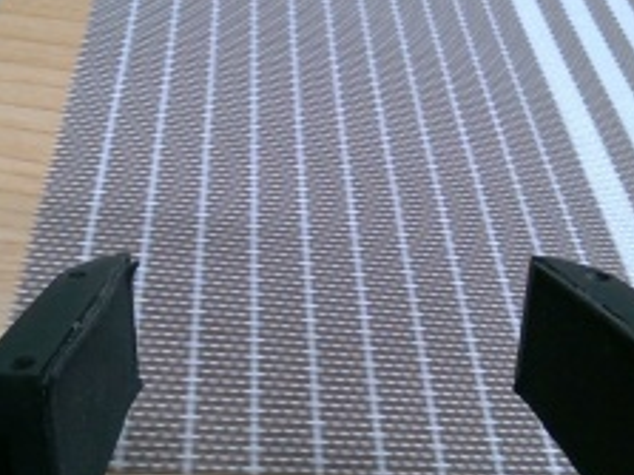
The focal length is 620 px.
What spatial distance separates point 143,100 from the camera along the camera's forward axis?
16.8cm

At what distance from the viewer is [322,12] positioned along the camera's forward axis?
0.699ft

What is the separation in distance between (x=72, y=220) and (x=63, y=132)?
29 mm

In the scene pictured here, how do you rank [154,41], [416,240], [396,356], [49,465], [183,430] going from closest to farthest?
[49,465]
[183,430]
[396,356]
[416,240]
[154,41]

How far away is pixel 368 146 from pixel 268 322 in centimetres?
6.6

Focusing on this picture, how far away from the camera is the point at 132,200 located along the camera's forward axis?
14.7 centimetres

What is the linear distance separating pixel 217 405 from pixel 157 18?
0.416 ft

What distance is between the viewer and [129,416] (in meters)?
0.116

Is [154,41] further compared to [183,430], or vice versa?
[154,41]

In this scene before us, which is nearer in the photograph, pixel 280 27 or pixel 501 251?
pixel 501 251

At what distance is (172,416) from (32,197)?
0.207ft

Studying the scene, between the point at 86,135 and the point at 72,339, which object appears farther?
the point at 86,135

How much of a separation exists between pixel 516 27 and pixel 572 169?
71 mm

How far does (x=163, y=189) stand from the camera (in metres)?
0.151

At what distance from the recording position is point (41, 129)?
0.154 meters

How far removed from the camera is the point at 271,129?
173 mm

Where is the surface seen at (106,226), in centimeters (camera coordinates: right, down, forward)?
(-4.9, -0.3, 14.1)

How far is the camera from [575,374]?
8.7 centimetres

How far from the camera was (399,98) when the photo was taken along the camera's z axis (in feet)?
0.636

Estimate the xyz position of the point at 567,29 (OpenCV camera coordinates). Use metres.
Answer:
(0.094, -0.078, 0.243)

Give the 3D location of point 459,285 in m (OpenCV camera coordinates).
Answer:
(0.035, 0.012, 0.155)

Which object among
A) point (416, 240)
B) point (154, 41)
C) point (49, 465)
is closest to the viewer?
point (49, 465)

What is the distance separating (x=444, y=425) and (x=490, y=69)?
13.1 cm
